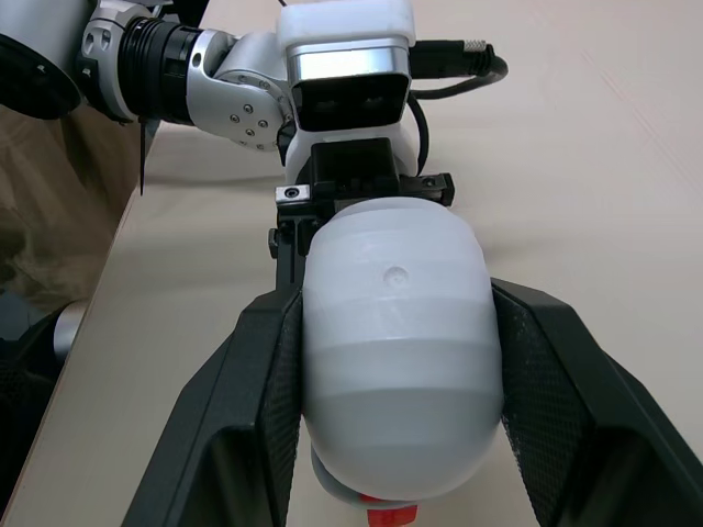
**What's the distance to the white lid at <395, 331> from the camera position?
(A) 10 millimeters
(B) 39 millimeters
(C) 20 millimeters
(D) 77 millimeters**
(D) 77 millimeters

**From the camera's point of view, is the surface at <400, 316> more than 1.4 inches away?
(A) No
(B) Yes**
(B) Yes

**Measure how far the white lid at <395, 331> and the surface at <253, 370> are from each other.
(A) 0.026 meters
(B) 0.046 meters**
(A) 0.026 meters

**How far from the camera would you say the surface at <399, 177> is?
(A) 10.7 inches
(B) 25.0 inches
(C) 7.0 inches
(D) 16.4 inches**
(C) 7.0 inches

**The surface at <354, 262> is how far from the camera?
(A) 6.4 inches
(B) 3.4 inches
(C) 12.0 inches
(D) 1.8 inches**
(B) 3.4 inches

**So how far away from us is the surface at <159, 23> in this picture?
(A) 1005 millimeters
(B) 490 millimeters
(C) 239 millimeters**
(C) 239 millimeters

